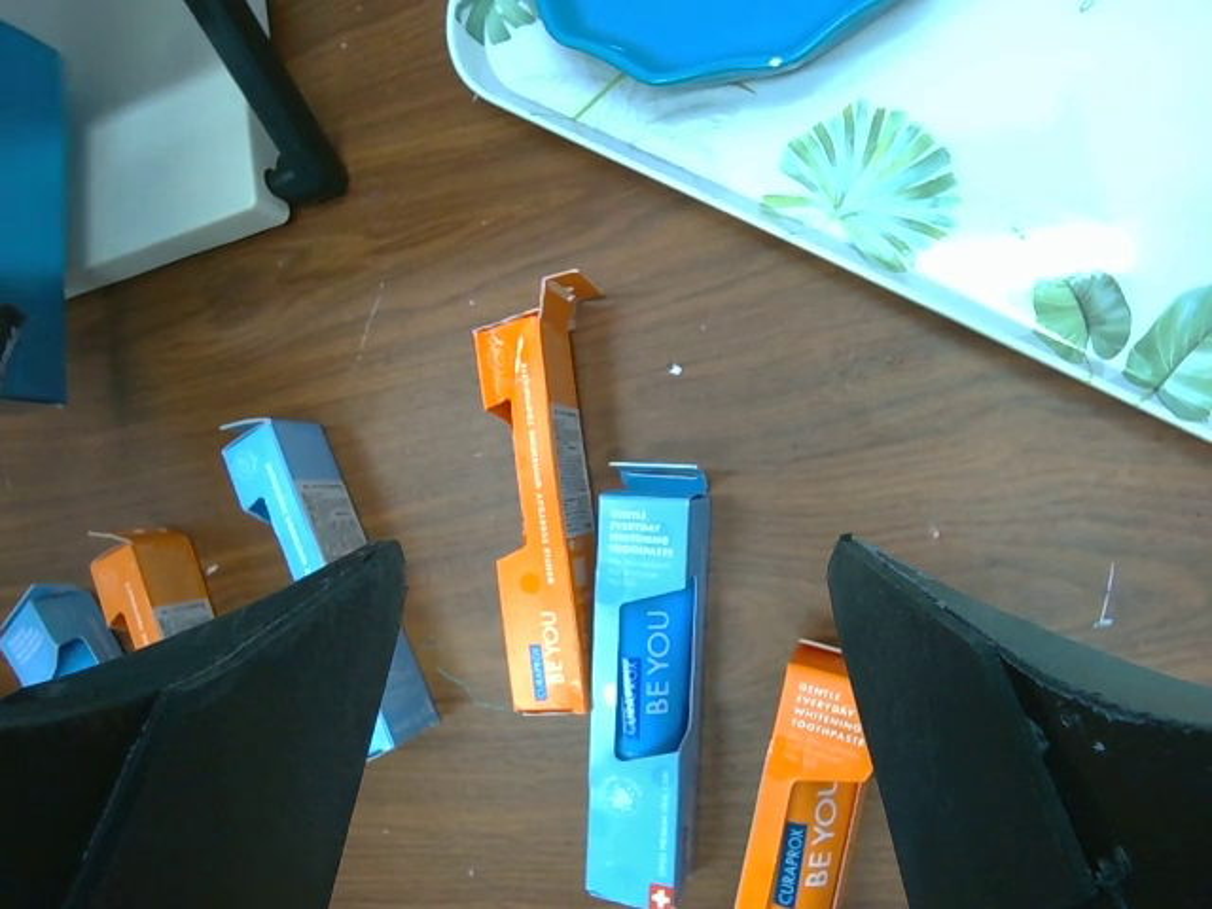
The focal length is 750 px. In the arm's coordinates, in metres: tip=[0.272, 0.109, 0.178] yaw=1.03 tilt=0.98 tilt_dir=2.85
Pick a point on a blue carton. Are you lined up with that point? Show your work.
Blue carton: at (644, 701)
Spot straight below the gripper: (758, 534)
Error right in the picture ≈ -0.039 m
Error up in the picture ≈ -0.064 m
Picture right, in the arm's axes = (cos(yaw), sin(yaw)) = (cos(1.03), sin(1.03)) = (0.515, 0.857)
Picture up, in the arm's axes = (-sin(yaw), cos(yaw)) = (-0.857, 0.515)
Move = error right × picture right + error up × picture up = -0.039 × (0.515, 0.857) + (-0.064) × (-0.857, 0.515) = (0.035, -0.066) m
New position = tip + move = (0.272, 0.109) + (0.035, -0.066) = (0.307, 0.043) m
Distance to move = √(0.035² + (-0.066)²) = 0.075 m
Lined up (within 0.02 m)? 0.075 ≥ 0.02, so no
